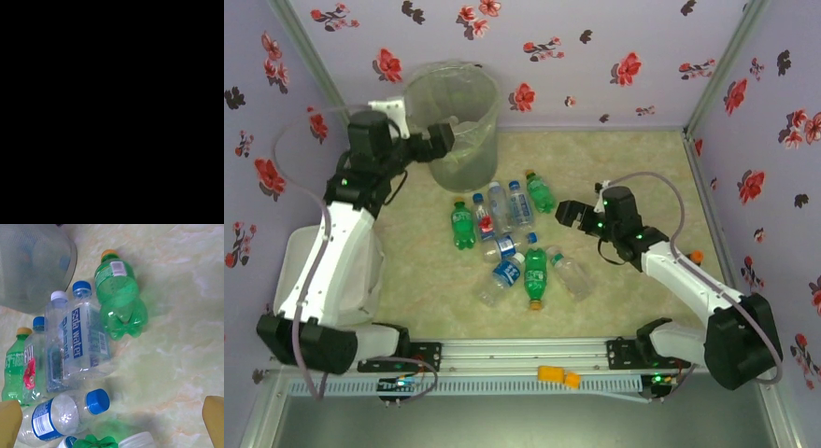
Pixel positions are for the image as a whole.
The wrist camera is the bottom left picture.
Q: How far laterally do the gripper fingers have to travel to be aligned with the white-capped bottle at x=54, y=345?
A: 8.6 centimeters to the left.
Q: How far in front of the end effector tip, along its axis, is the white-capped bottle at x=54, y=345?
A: About 18.6 centimeters.
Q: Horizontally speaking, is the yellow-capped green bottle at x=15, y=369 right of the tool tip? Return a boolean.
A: False
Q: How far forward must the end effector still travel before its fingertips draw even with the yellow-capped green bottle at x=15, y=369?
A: 21.0 centimeters ahead.
